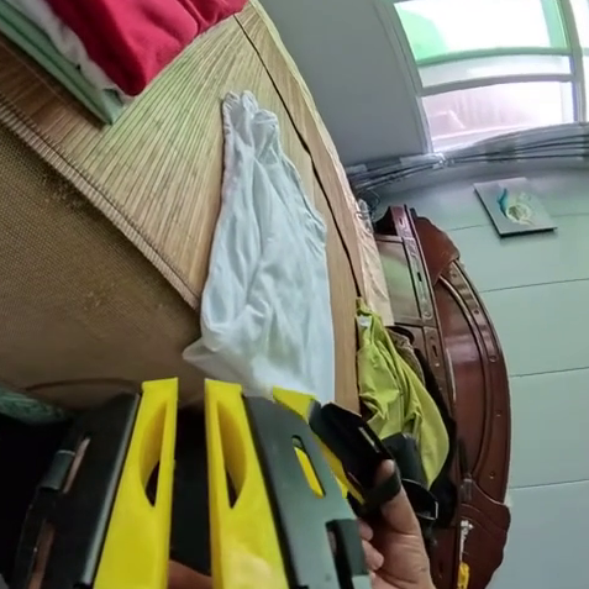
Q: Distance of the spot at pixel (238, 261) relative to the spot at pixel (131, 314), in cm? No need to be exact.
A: Roughly 12cm in a straight line.
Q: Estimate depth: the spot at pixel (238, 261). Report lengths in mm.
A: Roughly 338mm from the viewpoint.
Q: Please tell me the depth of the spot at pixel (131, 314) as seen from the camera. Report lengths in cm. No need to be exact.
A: I'd say 25cm.
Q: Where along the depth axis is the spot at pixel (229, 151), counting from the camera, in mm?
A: 427mm or so.
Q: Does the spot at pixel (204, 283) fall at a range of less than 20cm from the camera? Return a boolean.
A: False
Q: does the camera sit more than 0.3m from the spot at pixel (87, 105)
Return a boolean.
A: False
